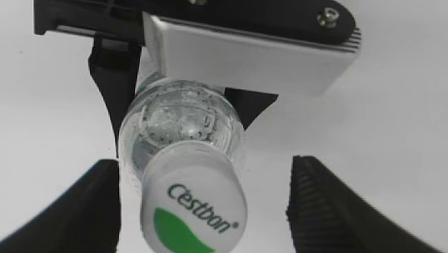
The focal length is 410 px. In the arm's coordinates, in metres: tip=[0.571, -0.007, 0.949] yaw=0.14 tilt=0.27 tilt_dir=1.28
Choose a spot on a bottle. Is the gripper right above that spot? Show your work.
Bottle: pixel (180, 123)
Spot straight below the gripper: (208, 188)
Offset right in the image ≈ -0.004 m
Offset up in the image ≈ 0.007 m
Image right, in the arm's axes = (cos(yaw), sin(yaw)) = (cos(0.14), sin(0.14)) = (0.990, 0.140)
Image up, in the arm's axes = (-sin(yaw), cos(yaw)) = (-0.140, 0.990)
Move = offset right · image right + offset up · image up = -0.004 · (0.990, 0.140) + 0.007 · (-0.140, 0.990) = (-0.005, 0.006) m
New position = tip + move = (0.571, -0.007) + (-0.005, 0.006) = (0.566, -0.001) m
Distance to move = √((-0.005)² + 0.006²) = 0.008 m
Lined up (within 0.02 m)? 0.008 < 0.02, so yes
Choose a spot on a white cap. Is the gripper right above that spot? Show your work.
White cap: pixel (192, 214)
Spot straight below the gripper: (208, 188)
Offset right in the image ≈ -0.006 m
Offset up in the image ≈ -0.004 m
Image right, in the arm's axes = (cos(yaw), sin(yaw)) = (cos(0.14), sin(0.14)) = (0.990, 0.140)
Image up, in the arm's axes = (-sin(yaw), cos(yaw)) = (-0.140, 0.990)
Move = offset right · image right + offset up · image up = -0.006 · (0.990, 0.140) + (-0.004) · (-0.140, 0.990) = (-0.005, -0.005) m
New position = tip + move = (0.571, -0.007) + (-0.005, -0.005) = (0.566, -0.012) m
Distance to move = √((-0.005)² + (-0.005)²) = 0.007 m
Lined up (within 0.02 m)? 0.007 < 0.02, so yes
